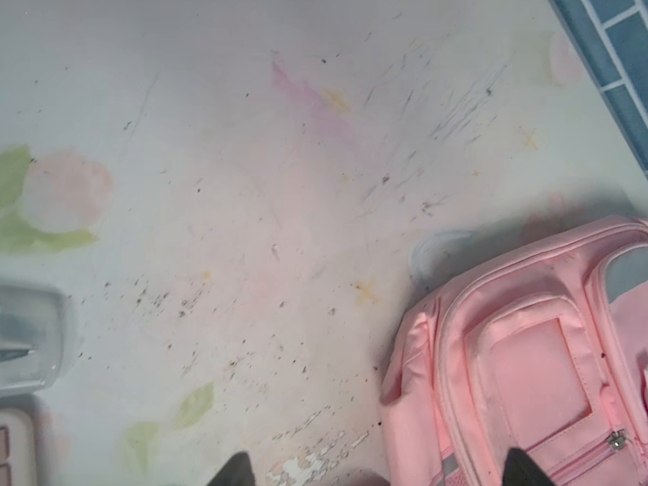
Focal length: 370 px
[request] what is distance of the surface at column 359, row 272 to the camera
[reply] About 28.0 centimetres
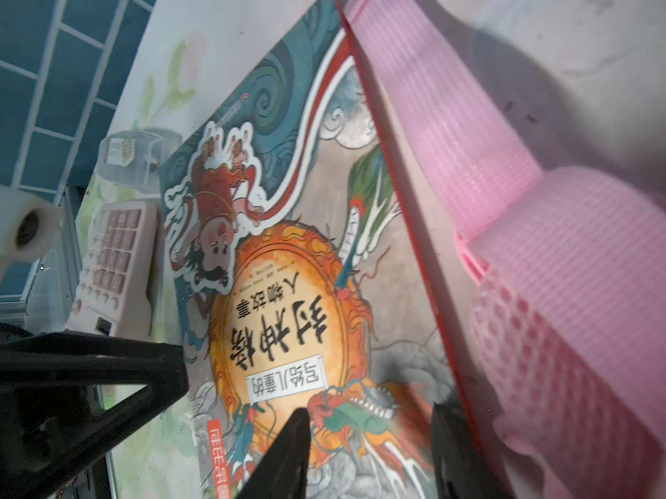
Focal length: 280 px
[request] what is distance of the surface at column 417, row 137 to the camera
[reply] About 10.2 centimetres
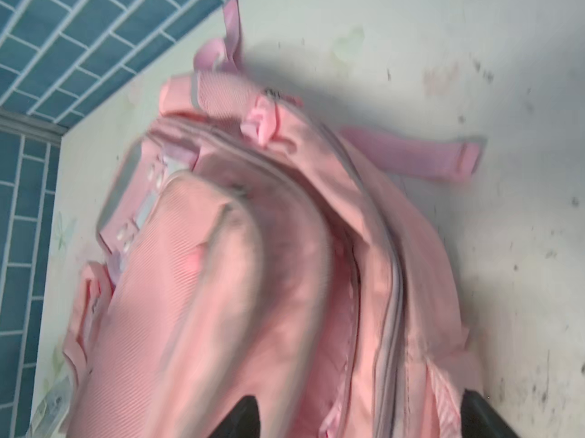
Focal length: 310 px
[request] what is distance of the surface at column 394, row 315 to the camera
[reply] About 15.9 centimetres
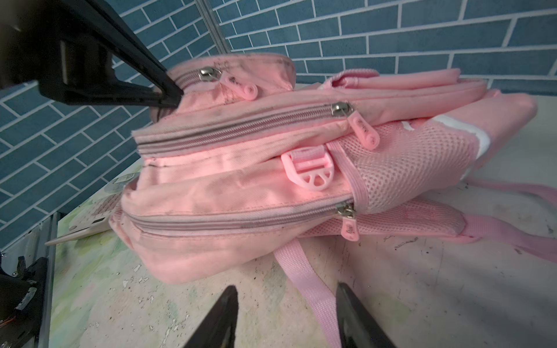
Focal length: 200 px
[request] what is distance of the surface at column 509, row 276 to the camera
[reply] About 17.9 centimetres
